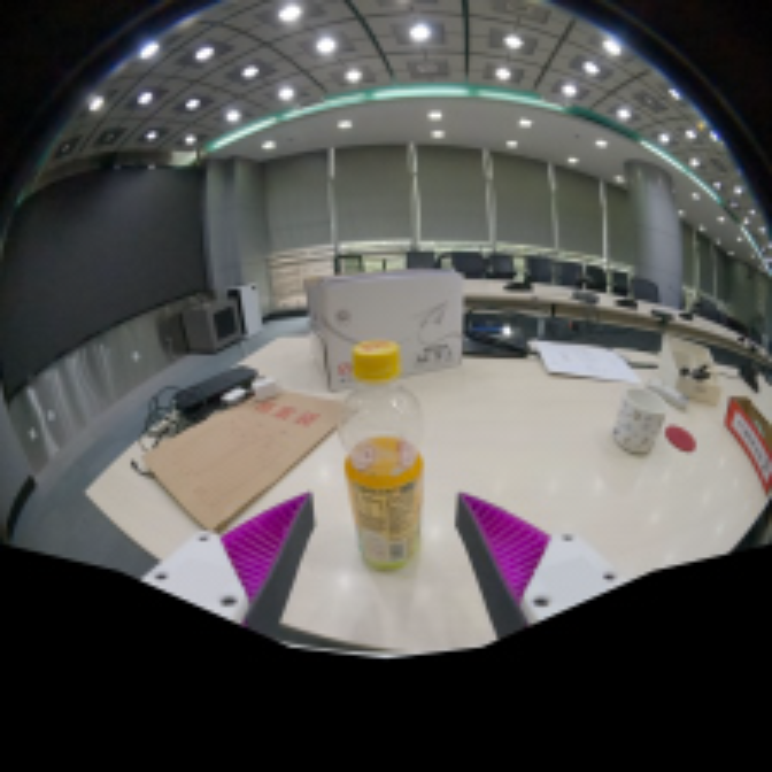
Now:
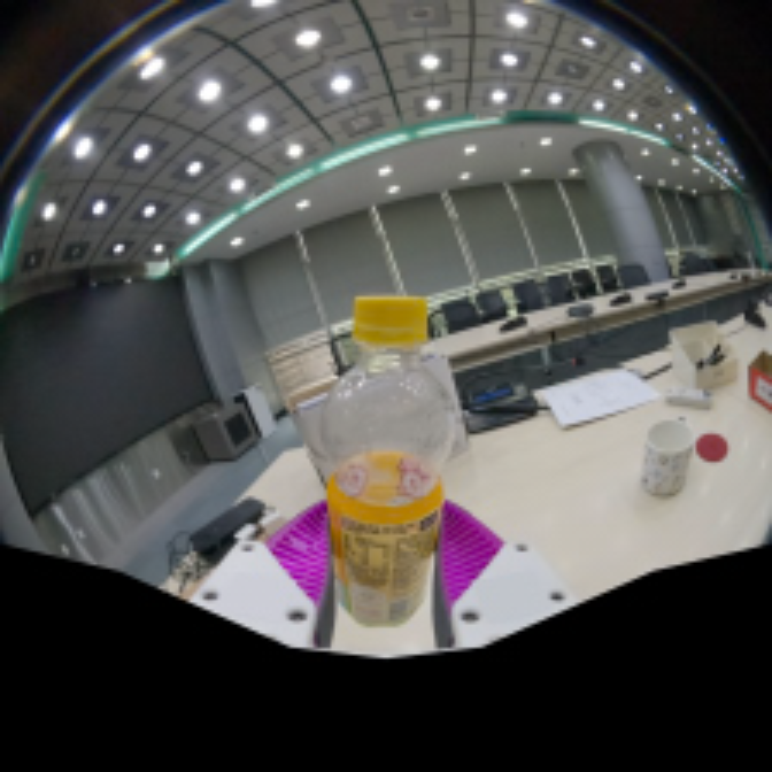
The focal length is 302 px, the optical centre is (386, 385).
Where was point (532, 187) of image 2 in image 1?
[574, 177]
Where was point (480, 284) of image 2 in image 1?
[496, 245]
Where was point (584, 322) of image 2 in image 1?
[586, 308]
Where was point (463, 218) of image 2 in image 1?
[497, 181]
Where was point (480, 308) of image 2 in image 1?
[490, 265]
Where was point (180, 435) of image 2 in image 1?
[167, 322]
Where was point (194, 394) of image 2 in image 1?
[189, 283]
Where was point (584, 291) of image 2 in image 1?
[593, 285]
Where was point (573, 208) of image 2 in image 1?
[608, 211]
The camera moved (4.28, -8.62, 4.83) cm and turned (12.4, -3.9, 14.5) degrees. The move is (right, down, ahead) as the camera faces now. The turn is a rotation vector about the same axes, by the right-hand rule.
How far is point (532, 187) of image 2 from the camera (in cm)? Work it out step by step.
Same point in image 1: (574, 177)
Lens distortion: too large to triangulate
Depth ~ 460.4 cm
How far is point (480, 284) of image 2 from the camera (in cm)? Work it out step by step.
Same point in image 1: (496, 245)
Lens distortion: too large to triangulate
Depth ~ 509.3 cm
